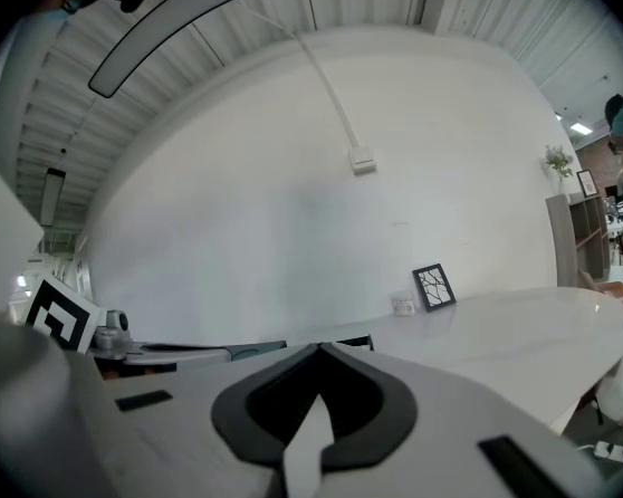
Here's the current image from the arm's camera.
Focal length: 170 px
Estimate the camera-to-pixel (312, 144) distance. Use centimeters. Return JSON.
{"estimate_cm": 61.9}
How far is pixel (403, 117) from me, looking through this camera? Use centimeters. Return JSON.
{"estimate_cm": 54.6}
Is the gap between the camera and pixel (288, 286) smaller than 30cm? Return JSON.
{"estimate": false}
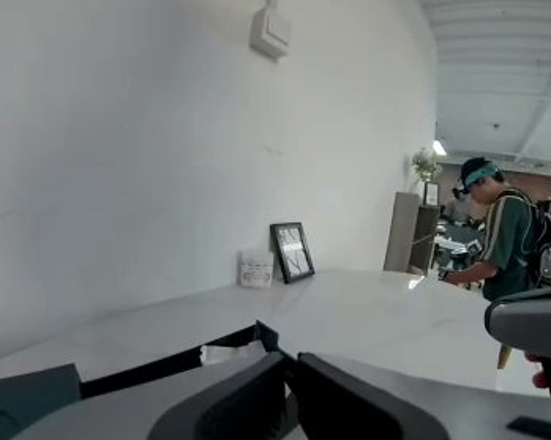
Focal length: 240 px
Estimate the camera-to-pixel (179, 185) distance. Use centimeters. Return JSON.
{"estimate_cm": 40.6}
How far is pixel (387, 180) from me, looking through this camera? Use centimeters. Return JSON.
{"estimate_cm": 105.9}
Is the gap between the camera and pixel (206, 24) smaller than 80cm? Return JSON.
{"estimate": true}
